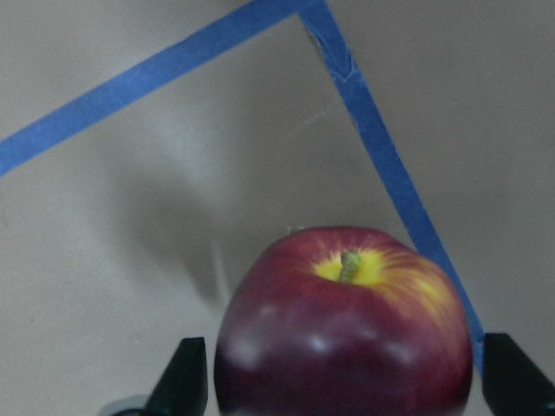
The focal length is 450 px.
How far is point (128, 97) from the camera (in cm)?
15.3
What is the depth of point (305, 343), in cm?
12.8
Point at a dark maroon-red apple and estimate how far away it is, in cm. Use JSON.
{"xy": [344, 325], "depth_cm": 12.9}
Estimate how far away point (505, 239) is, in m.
0.177
